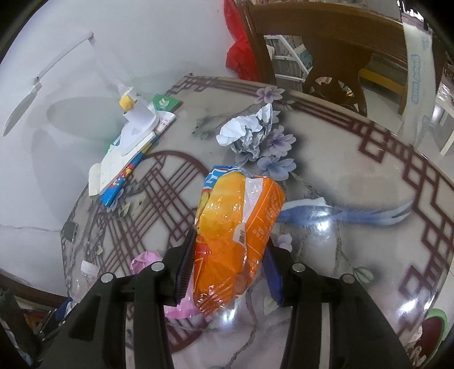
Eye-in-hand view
the orange snack bag aperture needed = 4.3cm
